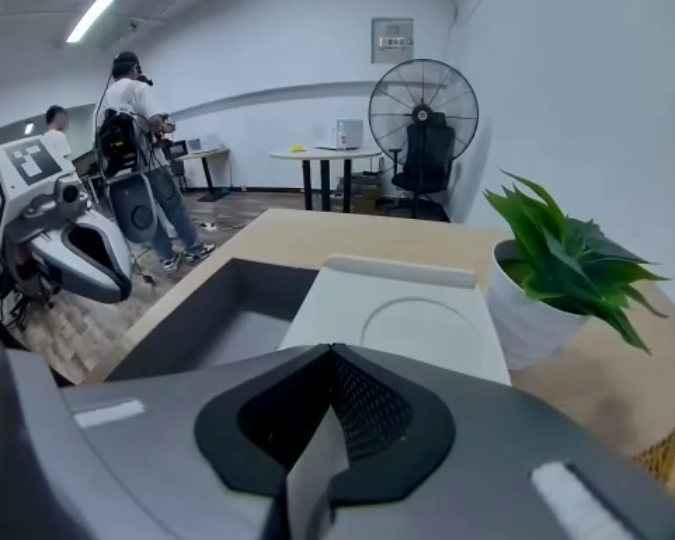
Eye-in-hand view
Is the spot at pixel (236, 86) more distant from the camera than 5m? Yes or no?
Answer: no
Please report the distance between the lens and the box lid located at (400, 313). Give it in metres.
Answer: I'd say 0.15m.
Work out how far the spot at pixel (243, 110) is from the camera's viewpoint. Give it in metres.
Answer: Approximately 2.30m.
How far is the box lid located at (400, 313) away from the spot at pixel (362, 77) in metres?
Answer: That's roughly 2.73m.
The spot at pixel (368, 362) or the spot at pixel (463, 328): which one is nearer the camera?
Answer: The spot at pixel (368, 362) is nearer.
